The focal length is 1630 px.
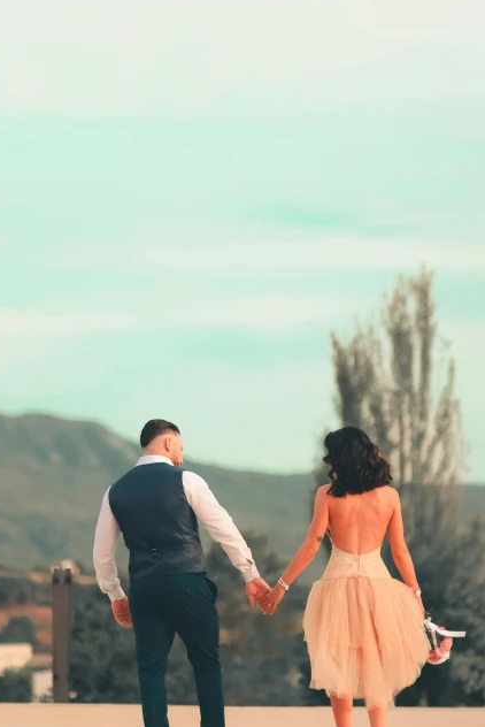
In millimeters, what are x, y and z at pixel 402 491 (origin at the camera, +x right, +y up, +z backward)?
(4070, -3254, -41409)

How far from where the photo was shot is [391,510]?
7.72m

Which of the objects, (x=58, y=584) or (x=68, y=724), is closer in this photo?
(x=68, y=724)

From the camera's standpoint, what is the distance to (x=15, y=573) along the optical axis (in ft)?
103

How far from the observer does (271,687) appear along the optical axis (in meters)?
31.4

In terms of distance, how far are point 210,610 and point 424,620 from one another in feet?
3.49

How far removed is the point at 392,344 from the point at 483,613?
16.1m

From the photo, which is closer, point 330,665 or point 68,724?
point 330,665

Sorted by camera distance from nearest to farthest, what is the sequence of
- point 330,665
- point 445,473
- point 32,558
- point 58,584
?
point 330,665 → point 58,584 → point 445,473 → point 32,558

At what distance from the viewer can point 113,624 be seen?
24.8 metres

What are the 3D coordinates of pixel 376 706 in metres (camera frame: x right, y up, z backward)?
(0.62, -1.60, -7.58)

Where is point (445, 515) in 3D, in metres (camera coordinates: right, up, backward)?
(4.92, -3.70, -39.59)

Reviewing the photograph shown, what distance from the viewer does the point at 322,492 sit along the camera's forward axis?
303 inches

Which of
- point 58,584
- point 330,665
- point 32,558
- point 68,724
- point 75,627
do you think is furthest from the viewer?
point 32,558

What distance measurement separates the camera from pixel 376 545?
7787mm

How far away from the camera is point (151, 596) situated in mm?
7596

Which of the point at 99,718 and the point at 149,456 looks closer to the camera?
the point at 149,456

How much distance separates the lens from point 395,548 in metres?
7.76

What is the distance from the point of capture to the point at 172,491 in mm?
7586

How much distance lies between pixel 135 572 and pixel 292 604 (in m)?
25.3

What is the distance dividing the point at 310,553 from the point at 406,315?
37.8m

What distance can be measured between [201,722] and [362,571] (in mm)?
1037

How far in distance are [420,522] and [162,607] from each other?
32.7 m
